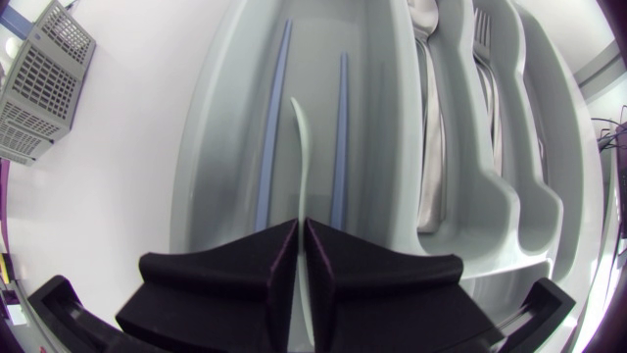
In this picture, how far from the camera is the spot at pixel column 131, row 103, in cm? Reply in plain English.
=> The range from the camera to the spot at pixel column 131, row 103 is 14.1 centimetres.
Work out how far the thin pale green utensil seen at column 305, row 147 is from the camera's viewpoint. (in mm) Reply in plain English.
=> Seen from the camera, the thin pale green utensil seen at column 305, row 147 lies at a depth of 123 millimetres.
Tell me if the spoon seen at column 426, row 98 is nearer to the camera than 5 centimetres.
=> nope
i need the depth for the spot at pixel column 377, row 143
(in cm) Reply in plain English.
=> The range from the camera to the spot at pixel column 377, row 143 is 9.9 centimetres.
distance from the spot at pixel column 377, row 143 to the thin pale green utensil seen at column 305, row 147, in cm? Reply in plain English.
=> Straight-line distance, the spot at pixel column 377, row 143 to the thin pale green utensil seen at column 305, row 147: 4.1 centimetres.
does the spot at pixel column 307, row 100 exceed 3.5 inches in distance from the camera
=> yep
